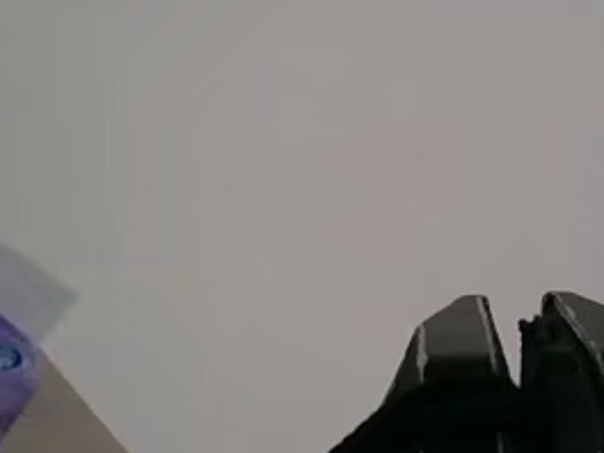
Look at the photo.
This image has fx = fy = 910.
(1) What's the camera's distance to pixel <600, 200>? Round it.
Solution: Roughly 28 inches.
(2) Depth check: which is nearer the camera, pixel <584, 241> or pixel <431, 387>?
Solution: Pixel <431, 387>.
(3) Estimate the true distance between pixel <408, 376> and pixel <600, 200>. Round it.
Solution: Roughly 26 inches.
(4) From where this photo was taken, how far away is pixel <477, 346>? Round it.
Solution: Roughly 3 inches.
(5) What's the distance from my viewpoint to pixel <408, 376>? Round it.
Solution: Roughly 3 inches.
